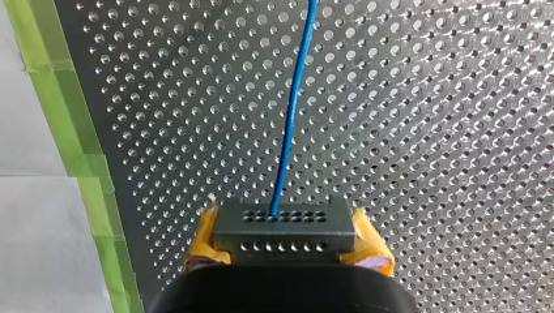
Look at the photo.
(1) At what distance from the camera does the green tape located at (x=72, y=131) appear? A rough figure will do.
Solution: 17 inches
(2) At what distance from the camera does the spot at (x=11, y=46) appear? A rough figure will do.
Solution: 15 inches
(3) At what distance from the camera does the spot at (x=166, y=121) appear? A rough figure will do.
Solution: 16 inches
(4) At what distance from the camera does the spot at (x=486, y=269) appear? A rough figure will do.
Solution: 18 inches
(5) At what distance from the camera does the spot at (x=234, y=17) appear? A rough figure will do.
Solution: 14 inches
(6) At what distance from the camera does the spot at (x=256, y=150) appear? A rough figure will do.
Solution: 16 inches
